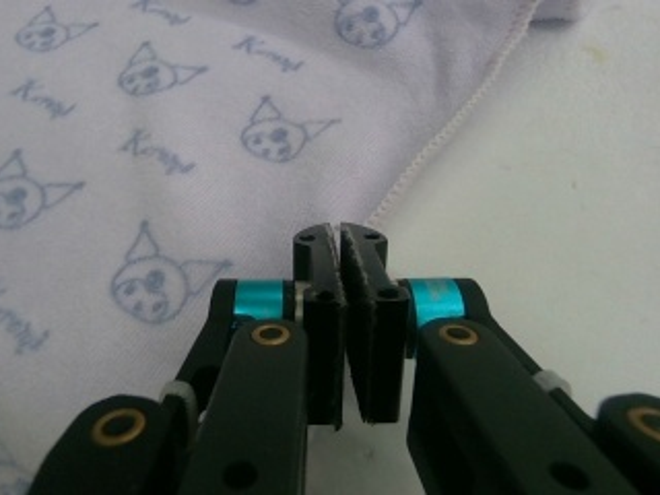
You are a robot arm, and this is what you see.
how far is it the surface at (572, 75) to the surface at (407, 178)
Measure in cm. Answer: 8.3 cm
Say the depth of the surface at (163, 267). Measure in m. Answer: 0.110 m
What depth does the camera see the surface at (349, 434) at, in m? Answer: 0.086 m
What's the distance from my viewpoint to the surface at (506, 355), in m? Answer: 0.069 m
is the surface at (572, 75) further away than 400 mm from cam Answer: no
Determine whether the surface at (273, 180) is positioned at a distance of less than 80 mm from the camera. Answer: no
